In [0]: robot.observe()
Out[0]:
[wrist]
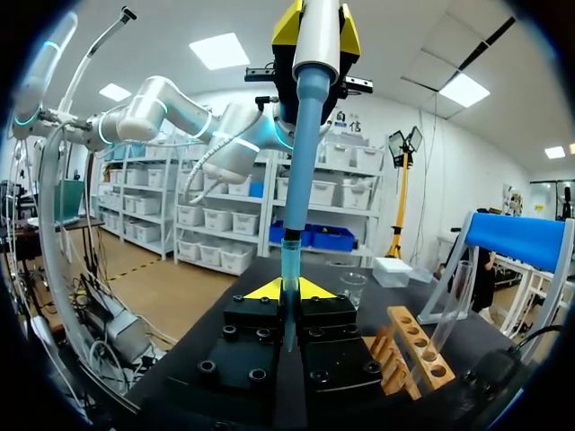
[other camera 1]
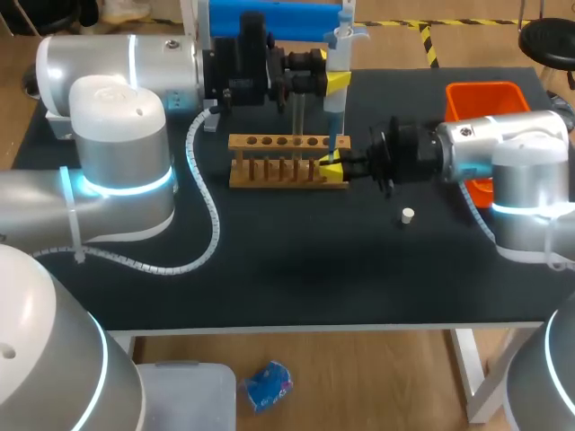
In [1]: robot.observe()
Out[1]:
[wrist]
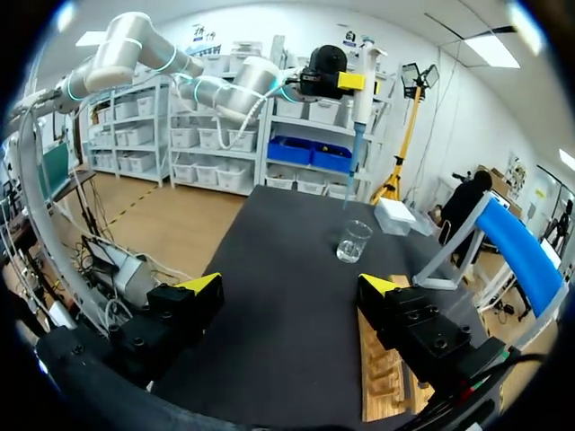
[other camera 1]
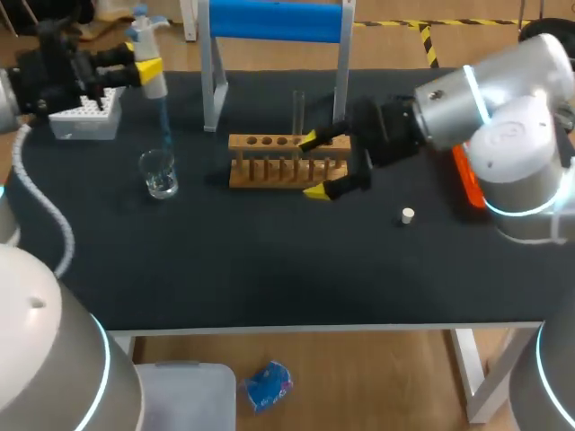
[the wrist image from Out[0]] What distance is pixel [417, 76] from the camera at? About 1.47 m.
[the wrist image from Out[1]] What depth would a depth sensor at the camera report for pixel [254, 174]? Pixel [254, 174] sits about 2.13 m away.
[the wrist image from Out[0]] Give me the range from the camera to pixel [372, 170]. Looks like 1.80 m.
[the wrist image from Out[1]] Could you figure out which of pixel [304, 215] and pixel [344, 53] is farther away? My answer is pixel [304, 215].
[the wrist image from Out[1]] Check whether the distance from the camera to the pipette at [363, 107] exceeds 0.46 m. No.
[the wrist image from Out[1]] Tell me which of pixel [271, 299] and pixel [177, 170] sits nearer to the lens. Pixel [271, 299].
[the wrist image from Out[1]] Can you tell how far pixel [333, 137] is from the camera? Roughly 2.16 m.
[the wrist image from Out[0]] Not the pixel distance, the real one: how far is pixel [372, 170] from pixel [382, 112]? About 1.14 m apart.
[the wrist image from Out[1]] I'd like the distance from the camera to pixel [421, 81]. About 1.07 m from the camera.
